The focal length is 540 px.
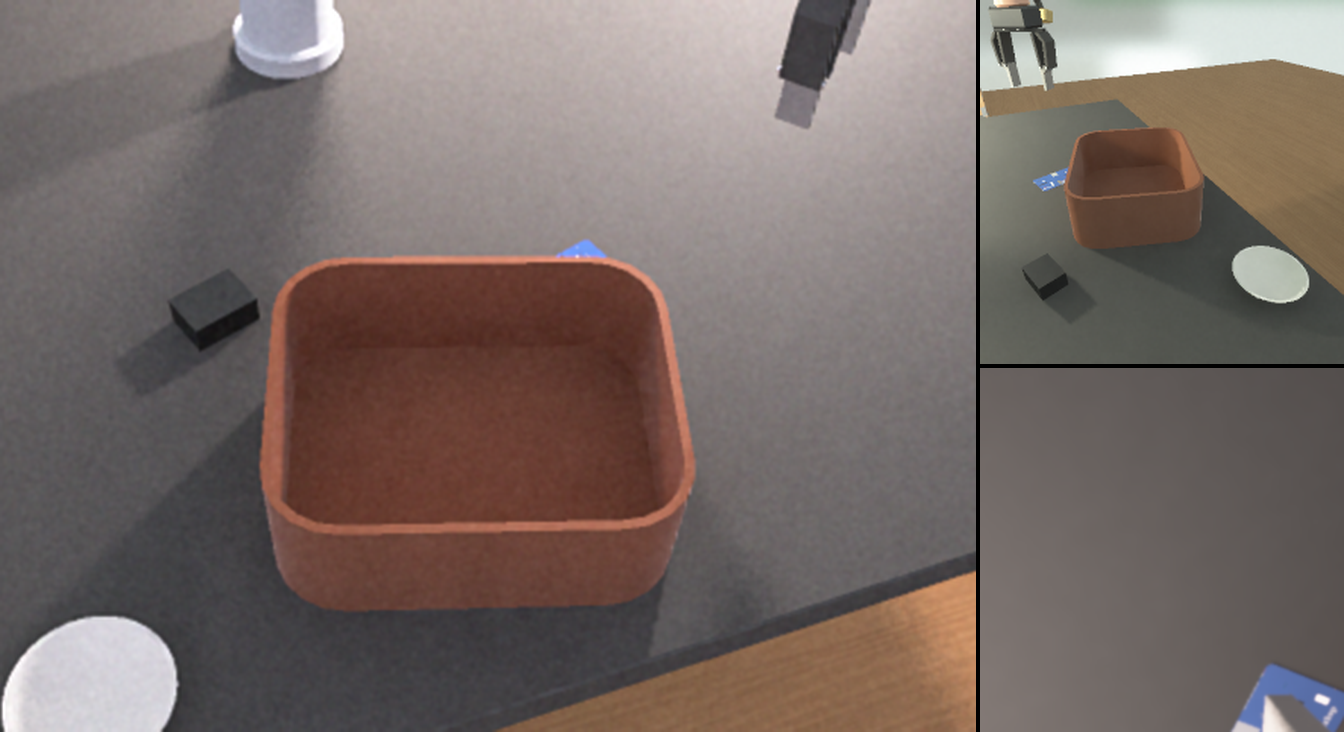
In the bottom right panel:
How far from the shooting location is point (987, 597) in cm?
26.2

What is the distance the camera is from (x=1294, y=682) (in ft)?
0.971

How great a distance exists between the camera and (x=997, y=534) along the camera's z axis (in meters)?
0.259

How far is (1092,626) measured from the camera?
27.4cm
